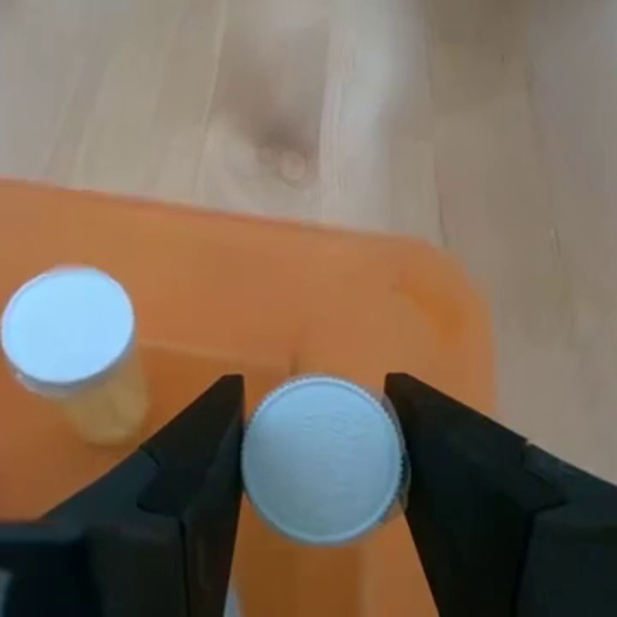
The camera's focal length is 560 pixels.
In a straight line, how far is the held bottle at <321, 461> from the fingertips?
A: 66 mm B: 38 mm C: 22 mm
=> C
